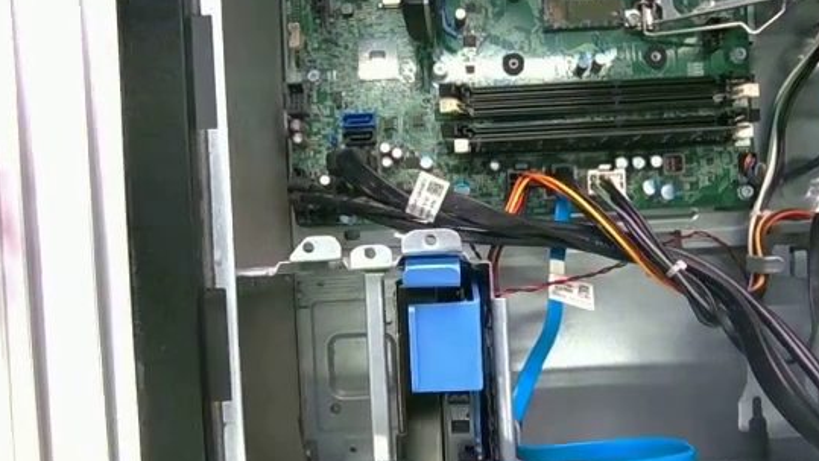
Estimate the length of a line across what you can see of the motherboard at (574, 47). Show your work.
Physical size ≈ 24.4 cm
Endpoints: (286, 47), (748, 47)
Size in the image = 748 − 286 = 462 px
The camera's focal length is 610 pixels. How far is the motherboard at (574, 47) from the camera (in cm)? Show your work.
Depth = focal length × physical size ÷ size in the image = 610 × 24.4 ÷ 462 = 32.2 cm
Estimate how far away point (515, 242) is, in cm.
26.2
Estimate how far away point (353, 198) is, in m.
0.269
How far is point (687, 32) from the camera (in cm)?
31.6
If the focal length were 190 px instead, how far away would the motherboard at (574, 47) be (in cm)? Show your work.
Depth = focal length × physical size ÷ size in the image = 190 × 24.4 ÷ 462 = 10.0 cm
